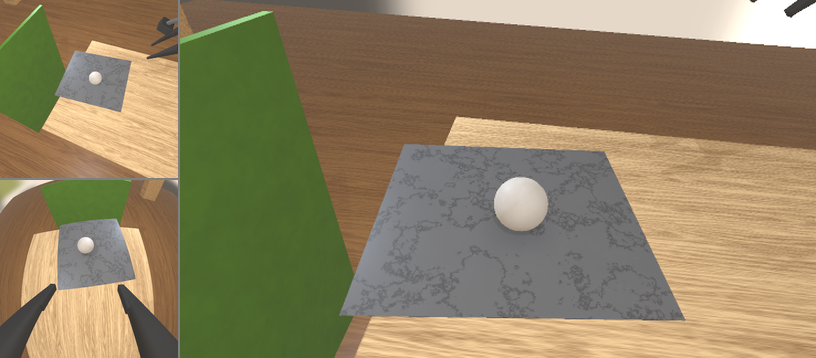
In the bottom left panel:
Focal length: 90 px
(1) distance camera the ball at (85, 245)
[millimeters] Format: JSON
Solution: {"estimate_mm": 372}
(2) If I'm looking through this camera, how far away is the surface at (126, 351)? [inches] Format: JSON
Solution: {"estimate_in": 10.9}
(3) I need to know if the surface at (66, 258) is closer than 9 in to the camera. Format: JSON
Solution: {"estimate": false}
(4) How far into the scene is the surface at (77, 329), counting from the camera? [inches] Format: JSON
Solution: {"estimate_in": 13.1}
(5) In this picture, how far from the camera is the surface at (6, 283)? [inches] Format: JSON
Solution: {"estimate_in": 49.3}
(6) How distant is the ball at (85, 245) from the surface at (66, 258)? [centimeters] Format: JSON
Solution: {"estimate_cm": 12.3}
